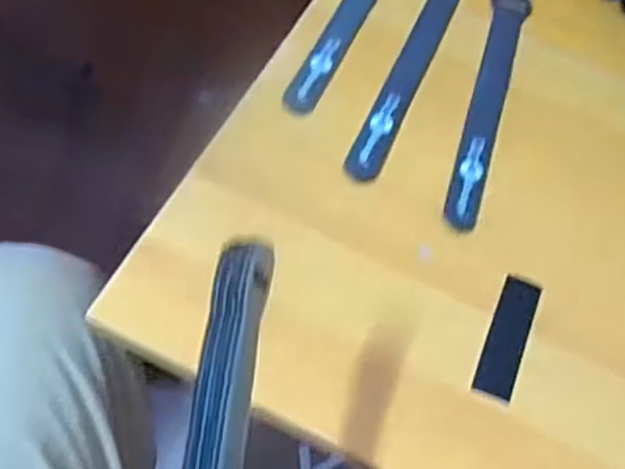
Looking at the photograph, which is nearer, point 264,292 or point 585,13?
point 264,292

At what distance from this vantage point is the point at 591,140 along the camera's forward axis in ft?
1.44

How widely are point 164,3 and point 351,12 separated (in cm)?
17.7

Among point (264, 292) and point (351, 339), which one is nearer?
point (264, 292)

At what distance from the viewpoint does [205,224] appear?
0.39 m

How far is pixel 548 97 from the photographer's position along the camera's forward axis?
0.46 metres

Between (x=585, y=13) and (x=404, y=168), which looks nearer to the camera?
(x=404, y=168)

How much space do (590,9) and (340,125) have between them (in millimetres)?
207

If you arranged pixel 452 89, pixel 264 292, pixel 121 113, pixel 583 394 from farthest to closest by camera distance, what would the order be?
pixel 121 113 > pixel 452 89 > pixel 583 394 > pixel 264 292

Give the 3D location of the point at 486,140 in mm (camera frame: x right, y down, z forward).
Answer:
(102, -55, 441)

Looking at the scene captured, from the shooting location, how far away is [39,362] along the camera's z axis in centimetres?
38.4

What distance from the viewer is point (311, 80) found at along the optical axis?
0.45m

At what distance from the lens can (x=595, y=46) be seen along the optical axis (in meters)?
0.49

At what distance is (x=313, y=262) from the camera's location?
39.1 cm

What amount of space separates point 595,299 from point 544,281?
0.03 metres

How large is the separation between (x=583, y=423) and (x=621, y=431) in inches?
0.71

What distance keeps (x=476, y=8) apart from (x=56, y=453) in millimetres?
371

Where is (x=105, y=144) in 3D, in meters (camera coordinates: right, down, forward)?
(-0.164, -0.071, 0.593)

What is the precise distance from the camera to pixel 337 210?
1.345ft

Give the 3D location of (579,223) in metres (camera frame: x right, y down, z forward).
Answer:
(0.145, -0.006, 0.410)

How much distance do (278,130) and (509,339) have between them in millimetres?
170

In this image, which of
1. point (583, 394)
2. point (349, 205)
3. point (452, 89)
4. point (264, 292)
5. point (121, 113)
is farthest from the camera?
point (121, 113)

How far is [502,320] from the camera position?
38.6 centimetres
